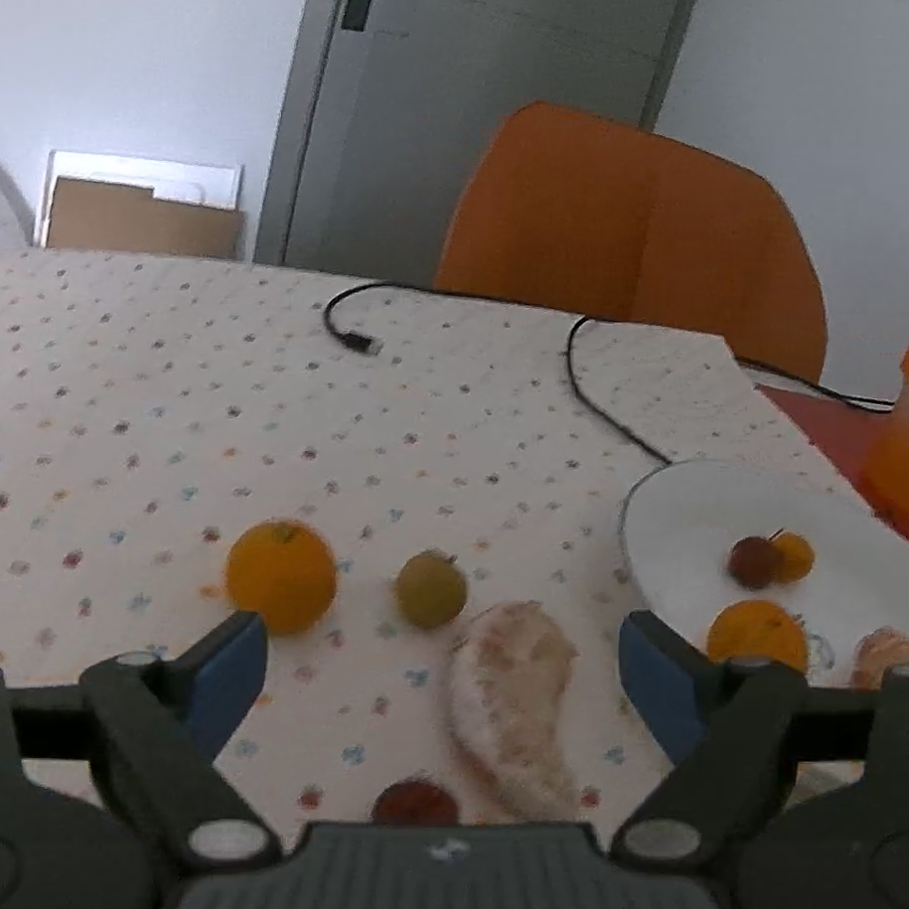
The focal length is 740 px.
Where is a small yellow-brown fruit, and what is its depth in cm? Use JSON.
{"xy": [429, 590], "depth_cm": 26.4}
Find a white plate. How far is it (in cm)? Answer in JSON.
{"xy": [682, 523], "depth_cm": 33.2}
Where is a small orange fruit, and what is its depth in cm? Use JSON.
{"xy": [793, 549], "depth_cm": 33.5}
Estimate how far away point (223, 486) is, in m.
0.308
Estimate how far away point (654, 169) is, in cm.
78.2
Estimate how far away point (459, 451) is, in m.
0.378
